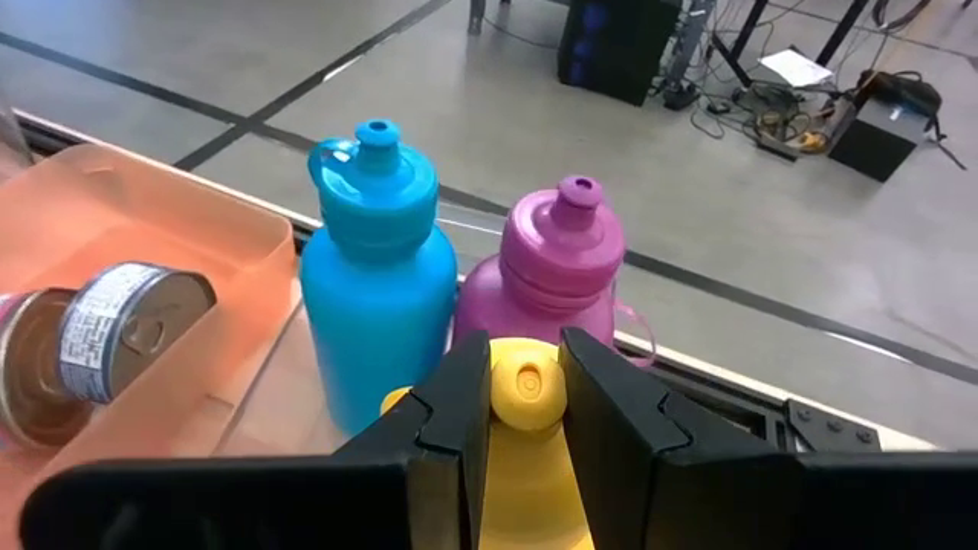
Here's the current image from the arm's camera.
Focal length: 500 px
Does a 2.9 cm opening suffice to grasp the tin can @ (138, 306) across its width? no
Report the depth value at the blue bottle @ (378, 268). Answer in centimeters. 20.6 cm
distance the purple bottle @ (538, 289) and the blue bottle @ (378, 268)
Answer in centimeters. 6.7 cm
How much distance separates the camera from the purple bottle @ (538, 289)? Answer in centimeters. 18.9 cm
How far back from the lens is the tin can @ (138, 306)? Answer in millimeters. 253 mm
